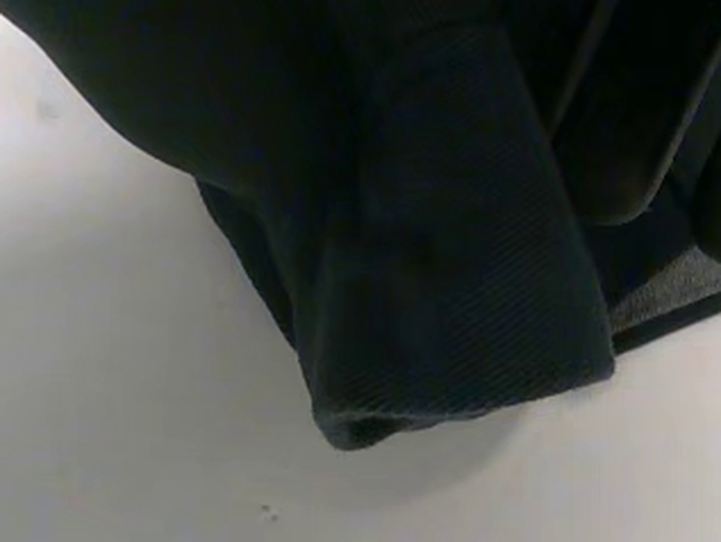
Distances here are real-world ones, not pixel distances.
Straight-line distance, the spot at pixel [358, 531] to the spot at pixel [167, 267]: 0.045 metres.
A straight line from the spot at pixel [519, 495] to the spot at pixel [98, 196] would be 0.074 metres long.
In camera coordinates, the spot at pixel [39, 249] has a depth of 0.125 metres.
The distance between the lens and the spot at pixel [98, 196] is 0.130 metres.
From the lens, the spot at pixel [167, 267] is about 0.129 metres away.
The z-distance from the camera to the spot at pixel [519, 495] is 0.132 metres.
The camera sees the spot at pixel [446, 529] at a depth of 0.127 metres.
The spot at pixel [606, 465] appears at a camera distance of 0.138 metres.
